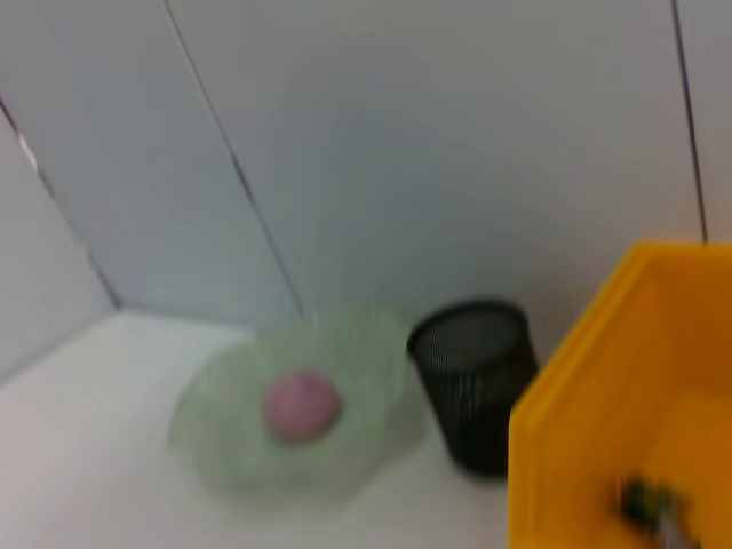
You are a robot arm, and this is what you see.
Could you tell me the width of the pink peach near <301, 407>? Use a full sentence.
The real-world width of the pink peach near <301, 407> is close to 6.2cm.

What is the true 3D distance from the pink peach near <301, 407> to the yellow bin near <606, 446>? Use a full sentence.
distance from the pink peach near <301, 407> to the yellow bin near <606, 446> is roughly 24.5cm

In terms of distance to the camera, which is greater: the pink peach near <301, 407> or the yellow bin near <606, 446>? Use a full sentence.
Of the pair the pink peach near <301, 407> and the yellow bin near <606, 446>, the one farther out is the pink peach.

